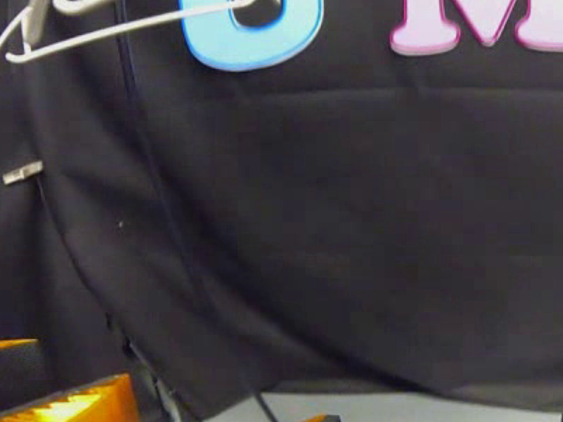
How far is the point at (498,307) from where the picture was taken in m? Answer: Roughly 0.795 metres
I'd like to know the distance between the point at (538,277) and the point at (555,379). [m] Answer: Roughly 0.394 metres
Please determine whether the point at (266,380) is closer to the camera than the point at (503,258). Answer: No
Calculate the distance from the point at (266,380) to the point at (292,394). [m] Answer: Roughly 0.112 metres
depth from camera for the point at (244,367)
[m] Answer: Roughly 1.215 metres
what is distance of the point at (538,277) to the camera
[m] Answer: Roughly 0.732 metres
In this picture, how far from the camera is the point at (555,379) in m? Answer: Roughly 0.873 metres
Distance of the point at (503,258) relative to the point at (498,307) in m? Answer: Roughly 0.138 metres
